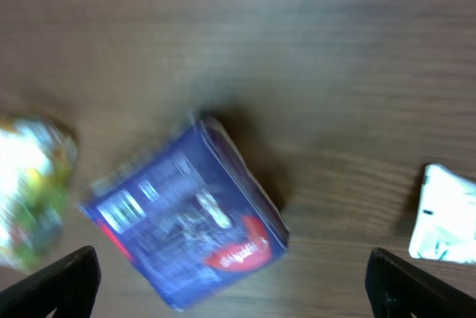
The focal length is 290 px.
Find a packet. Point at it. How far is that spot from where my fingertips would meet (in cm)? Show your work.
Where the fingertips would meet: at (230, 263), depth ≈ 9.5 cm
Packet: at (464, 234), depth ≈ 24.1 cm
Ahead = object depth − fingertip depth = 24.1 − 9.5 = 14.6 cm
Right of the fingertips ≈ 19.8 cm
Down from the fingertips ≈ 3.0 cm
Total distance = √(ahead² + right² + down²) = √(14.6² + 19.8² + 3.0²) = 24.8 cm
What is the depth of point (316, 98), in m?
0.248
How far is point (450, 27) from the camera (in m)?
0.226
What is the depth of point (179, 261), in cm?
21.2
